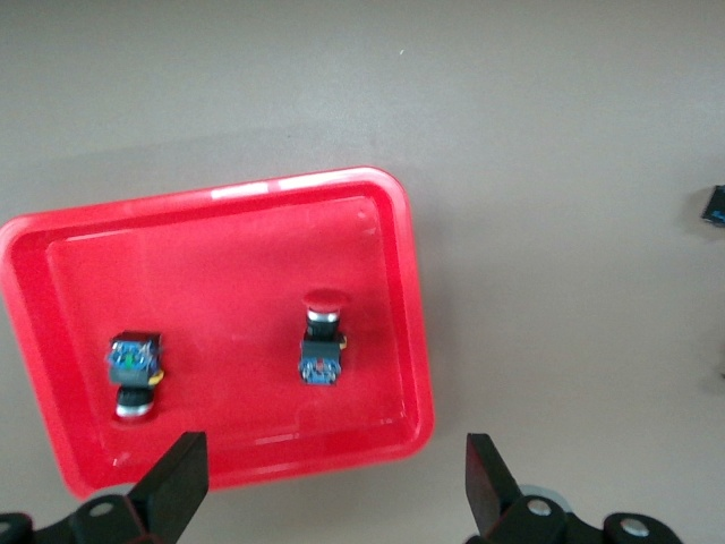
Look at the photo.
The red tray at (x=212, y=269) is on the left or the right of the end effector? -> left
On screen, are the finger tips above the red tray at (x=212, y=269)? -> no
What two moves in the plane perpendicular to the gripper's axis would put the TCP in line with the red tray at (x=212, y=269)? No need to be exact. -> 12 cm left; 5 cm up
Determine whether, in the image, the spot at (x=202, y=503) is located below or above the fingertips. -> below
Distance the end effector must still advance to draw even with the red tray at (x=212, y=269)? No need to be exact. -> 22 cm
